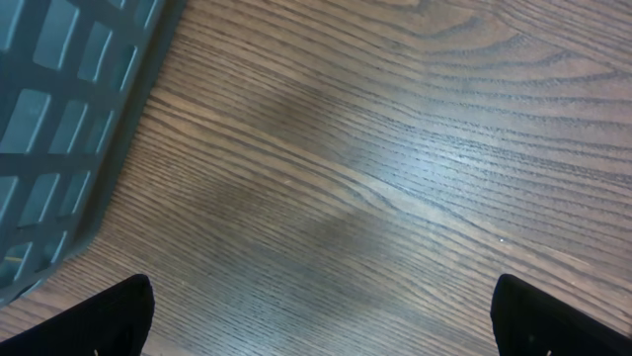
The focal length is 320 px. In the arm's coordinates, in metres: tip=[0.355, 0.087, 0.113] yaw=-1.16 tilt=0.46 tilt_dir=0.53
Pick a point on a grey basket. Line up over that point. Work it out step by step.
Grey basket: at (59, 109)
Spot straight below the gripper: (326, 229)
Error right in the picture ≈ -0.113 m
Error up in the picture ≈ 0.062 m
Picture right, in the arm's axes = (cos(yaw), sin(yaw)) = (cos(-1.16), sin(-1.16)) = (0.399, -0.917)
Picture up, in the arm's axes = (-sin(yaw), cos(yaw)) = (0.917, 0.399)
Move = error right × picture right + error up × picture up = -0.113 × (0.399, -0.917) + 0.062 × (0.917, 0.399) = (0.012, 0.128) m
New position = tip + move = (0.355, 0.087) + (0.012, 0.128) = (0.367, 0.215) m
Length of the move = √(0.012² + 0.128²) = 0.129 m
Lined up to begin with (within 0.02 m)? 0.129 ≥ 0.02, so no
